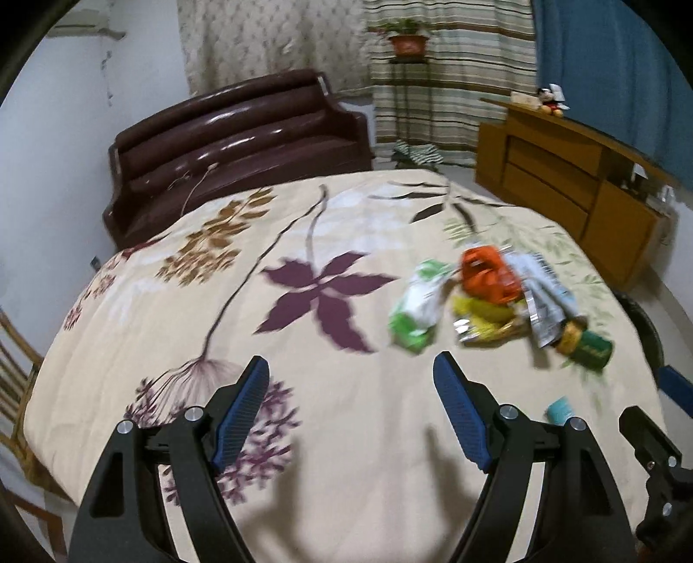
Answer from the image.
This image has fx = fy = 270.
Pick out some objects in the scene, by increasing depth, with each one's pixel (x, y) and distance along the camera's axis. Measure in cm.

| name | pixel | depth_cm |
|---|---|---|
| green white snack package | [412, 320] | 18.3 |
| yellow snack package | [479, 321] | 18.5 |
| orange plastic package | [485, 276] | 19.3 |
| brown leather sofa | [287, 126] | 173.9 |

